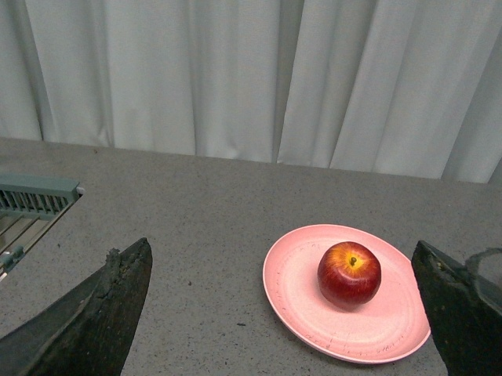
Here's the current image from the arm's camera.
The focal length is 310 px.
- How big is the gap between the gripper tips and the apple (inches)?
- Approx. 12.3 inches.
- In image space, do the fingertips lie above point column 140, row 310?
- Yes.
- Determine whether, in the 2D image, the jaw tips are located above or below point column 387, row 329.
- Above.
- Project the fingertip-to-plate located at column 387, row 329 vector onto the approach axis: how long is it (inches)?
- Approx. 6.8 inches.
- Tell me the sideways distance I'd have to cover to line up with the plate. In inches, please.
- Right 6.4 inches.
